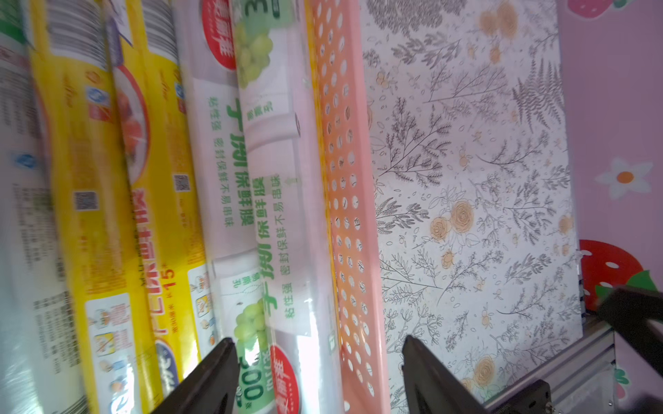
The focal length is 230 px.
- Is the white roll at pixel [272, 215] or the basket at pixel [344, 179] nearer my end effector? Return JSON.
- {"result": "white roll"}
